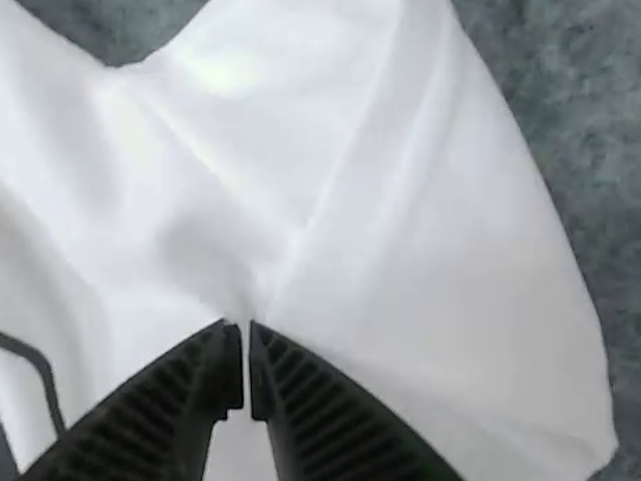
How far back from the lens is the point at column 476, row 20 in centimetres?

roughly 11.1 cm

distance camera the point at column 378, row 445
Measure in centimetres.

roughly 9.3 cm

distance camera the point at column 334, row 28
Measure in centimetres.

roughly 11.2 cm

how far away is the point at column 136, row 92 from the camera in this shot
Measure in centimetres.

roughly 12.4 cm

